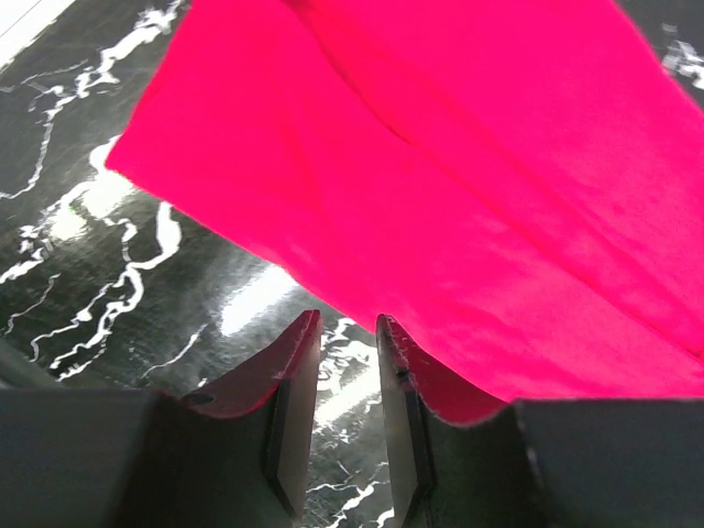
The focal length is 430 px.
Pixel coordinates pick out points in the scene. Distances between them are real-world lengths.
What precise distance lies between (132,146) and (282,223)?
8.3 cm

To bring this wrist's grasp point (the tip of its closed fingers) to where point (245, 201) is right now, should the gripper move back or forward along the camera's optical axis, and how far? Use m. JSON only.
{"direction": "forward", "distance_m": 0.079}

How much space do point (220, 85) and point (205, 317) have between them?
0.131m

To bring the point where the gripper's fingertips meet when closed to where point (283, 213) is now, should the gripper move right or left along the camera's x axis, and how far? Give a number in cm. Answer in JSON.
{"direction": "left", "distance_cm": 3.7}

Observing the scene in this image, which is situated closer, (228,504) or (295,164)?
(228,504)

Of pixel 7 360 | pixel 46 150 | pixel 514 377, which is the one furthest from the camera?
pixel 514 377

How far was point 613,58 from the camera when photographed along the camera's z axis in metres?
0.240

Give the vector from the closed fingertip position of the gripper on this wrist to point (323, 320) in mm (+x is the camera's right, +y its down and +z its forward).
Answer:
(-17, 14, 123)

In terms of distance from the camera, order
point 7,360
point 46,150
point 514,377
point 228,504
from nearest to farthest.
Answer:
1. point 228,504
2. point 46,150
3. point 7,360
4. point 514,377

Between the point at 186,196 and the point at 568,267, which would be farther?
the point at 568,267

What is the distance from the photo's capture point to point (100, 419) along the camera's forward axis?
0.032 meters

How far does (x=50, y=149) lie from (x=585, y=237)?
31.0 centimetres

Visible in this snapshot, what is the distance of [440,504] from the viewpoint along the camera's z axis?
0.060m

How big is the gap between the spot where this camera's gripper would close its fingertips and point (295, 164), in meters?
0.117

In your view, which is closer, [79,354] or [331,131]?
[331,131]

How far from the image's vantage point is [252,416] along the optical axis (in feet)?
0.195

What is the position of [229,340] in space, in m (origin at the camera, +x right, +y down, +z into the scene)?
(-0.077, 0.045, 0.266)

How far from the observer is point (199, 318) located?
25.8 cm

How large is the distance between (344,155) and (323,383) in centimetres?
14.9

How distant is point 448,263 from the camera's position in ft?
0.860

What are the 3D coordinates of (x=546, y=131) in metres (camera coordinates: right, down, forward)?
(0.112, -0.079, 0.247)

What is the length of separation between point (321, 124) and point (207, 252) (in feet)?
0.316

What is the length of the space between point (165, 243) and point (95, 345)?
0.258 ft

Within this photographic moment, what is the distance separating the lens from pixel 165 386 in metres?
0.269

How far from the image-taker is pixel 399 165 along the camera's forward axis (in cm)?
24.3

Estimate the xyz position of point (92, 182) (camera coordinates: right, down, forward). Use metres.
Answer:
(-0.136, -0.045, 0.222)

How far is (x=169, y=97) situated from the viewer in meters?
0.209
